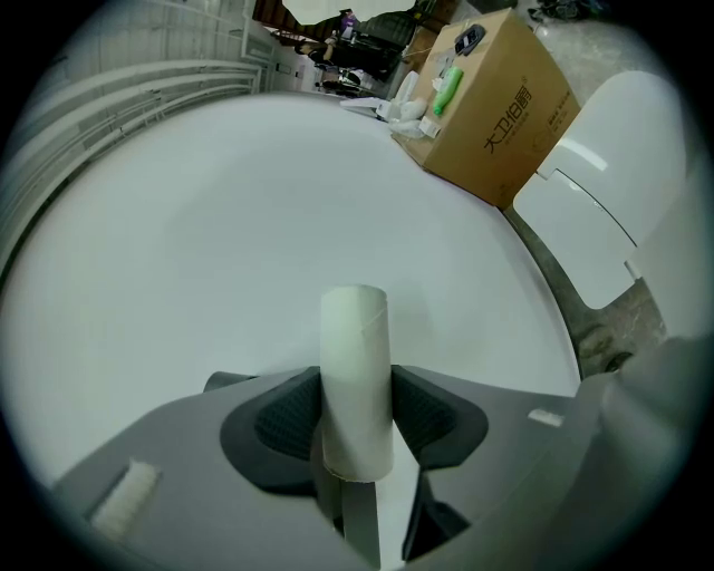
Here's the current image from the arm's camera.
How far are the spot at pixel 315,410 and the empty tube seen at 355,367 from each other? 0.039 m
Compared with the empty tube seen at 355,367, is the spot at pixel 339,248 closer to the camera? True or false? false
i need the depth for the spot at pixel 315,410 0.086 m
